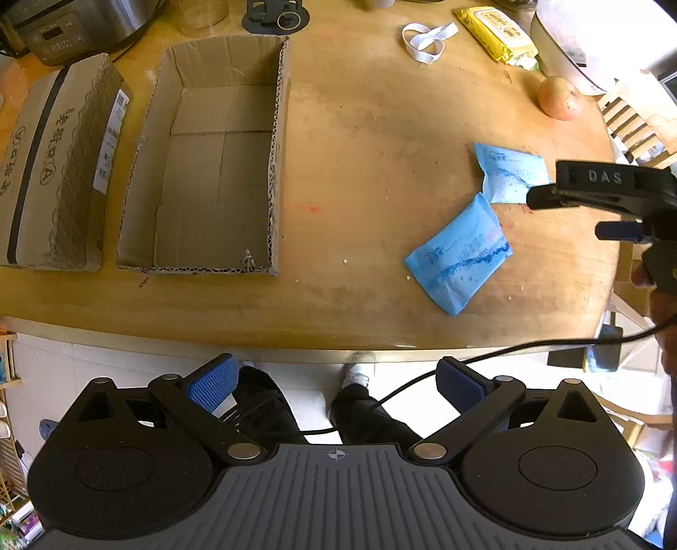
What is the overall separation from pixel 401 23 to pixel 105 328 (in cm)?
55.3

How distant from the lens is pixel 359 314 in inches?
11.83

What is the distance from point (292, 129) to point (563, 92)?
1.297ft

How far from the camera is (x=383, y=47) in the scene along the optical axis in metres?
0.329

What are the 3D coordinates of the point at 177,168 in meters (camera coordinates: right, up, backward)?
(-0.163, 0.119, -0.278)

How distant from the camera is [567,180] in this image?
0.438 feet

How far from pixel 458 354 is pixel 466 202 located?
17.0 cm

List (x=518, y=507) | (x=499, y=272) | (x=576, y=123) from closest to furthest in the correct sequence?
(x=518, y=507) < (x=499, y=272) < (x=576, y=123)

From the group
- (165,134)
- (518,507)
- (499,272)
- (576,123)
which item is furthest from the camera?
(576,123)

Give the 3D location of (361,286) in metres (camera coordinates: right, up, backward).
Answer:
(0.024, -0.002, -0.302)

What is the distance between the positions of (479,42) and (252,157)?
42.1 centimetres

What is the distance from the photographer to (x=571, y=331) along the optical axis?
0.342 meters

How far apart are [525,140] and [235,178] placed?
38.5 centimetres

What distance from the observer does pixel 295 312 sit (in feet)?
0.957

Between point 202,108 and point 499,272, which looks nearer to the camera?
point 202,108

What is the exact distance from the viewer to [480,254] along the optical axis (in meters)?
0.307

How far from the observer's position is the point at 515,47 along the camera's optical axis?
0.319 meters

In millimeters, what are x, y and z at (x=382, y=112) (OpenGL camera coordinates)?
(53, 197, -320)

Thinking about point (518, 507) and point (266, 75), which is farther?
point (266, 75)

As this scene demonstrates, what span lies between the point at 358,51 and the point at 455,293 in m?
0.323

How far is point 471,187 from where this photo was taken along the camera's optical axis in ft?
1.079

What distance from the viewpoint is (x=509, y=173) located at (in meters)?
0.313
